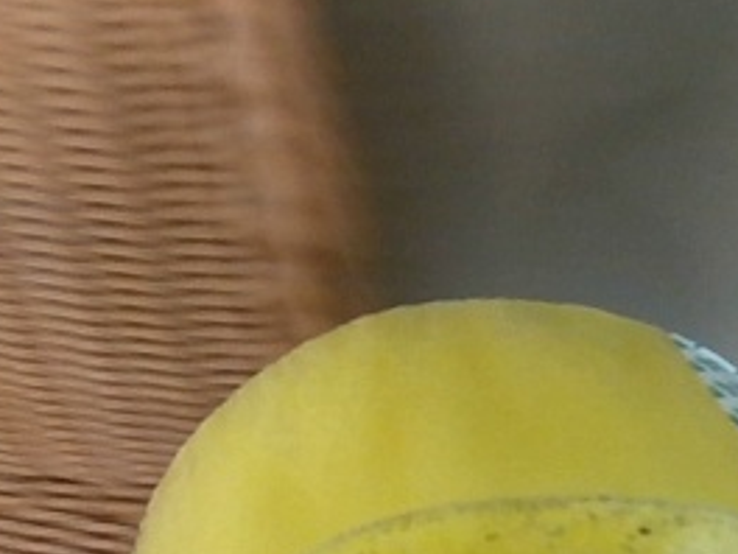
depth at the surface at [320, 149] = 20.0 cm
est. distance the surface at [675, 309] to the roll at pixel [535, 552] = 16.8 cm
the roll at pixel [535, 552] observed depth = 10.1 cm
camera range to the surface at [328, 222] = 20.7 cm
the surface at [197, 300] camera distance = 27.3 cm
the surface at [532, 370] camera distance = 12.3 cm
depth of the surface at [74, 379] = 29.3 cm
